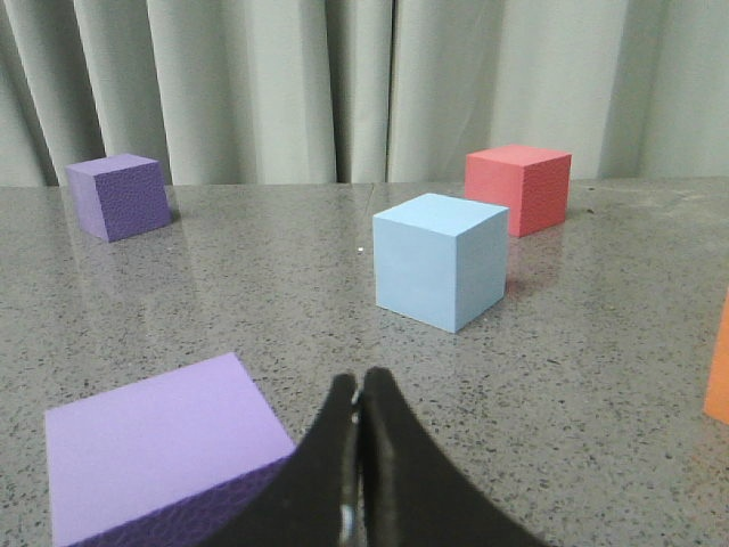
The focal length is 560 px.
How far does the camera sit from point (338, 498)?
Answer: About 0.071 meters from the camera.
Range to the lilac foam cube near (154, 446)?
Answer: I'd estimate 0.159 meters.
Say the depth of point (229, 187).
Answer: Depth: 0.641 meters.
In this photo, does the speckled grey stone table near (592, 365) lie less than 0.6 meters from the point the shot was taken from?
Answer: yes
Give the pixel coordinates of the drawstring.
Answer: No drawstring in view, so I can't say.
